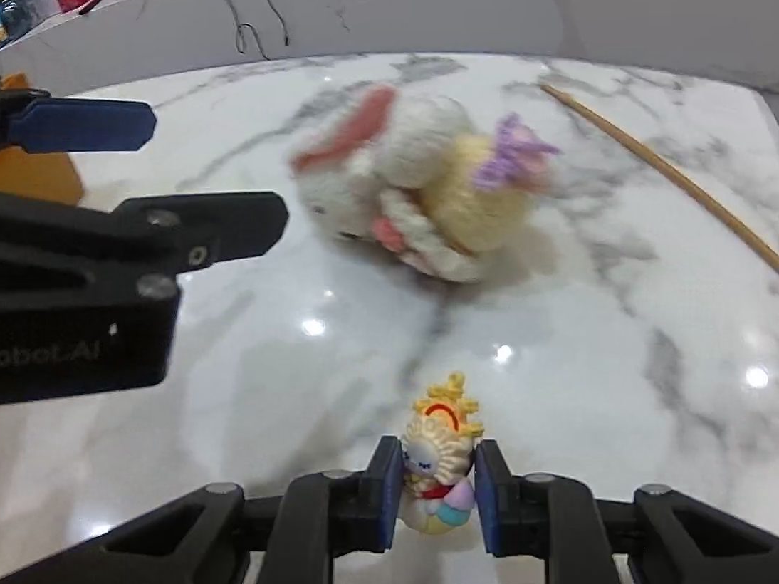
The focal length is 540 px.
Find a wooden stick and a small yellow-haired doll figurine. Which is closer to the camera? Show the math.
Wooden stick: pixel (570, 101), depth ≈ 33.1 cm
Small yellow-haired doll figurine: pixel (439, 436), depth ≈ 14.2 cm
Depths: 14.2 < 33.1
Closer: small yellow-haired doll figurine
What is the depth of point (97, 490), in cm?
19.7
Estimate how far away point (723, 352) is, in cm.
21.3
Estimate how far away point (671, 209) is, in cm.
26.8
